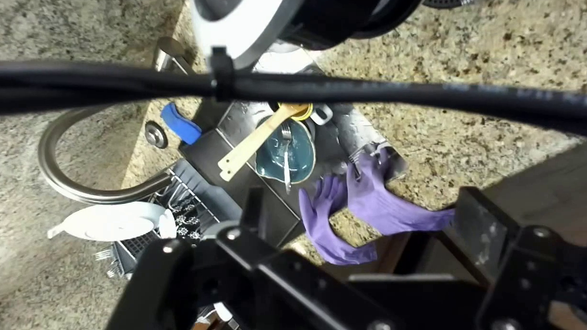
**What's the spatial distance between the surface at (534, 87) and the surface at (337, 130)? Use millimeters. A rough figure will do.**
435

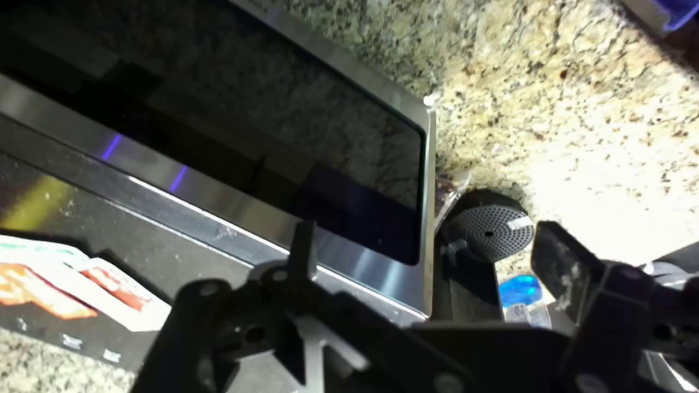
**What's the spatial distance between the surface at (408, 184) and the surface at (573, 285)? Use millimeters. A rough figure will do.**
224

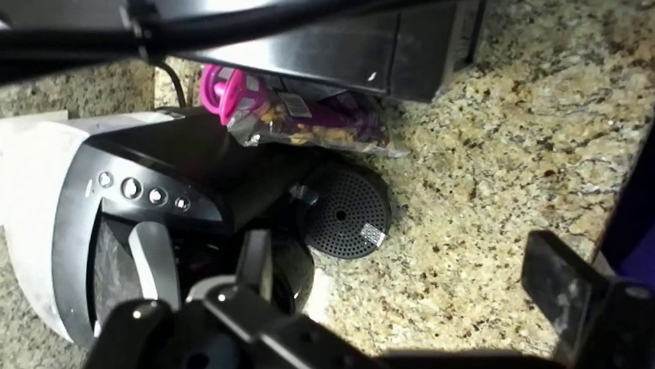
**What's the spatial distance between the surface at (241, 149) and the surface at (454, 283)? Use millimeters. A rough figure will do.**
326

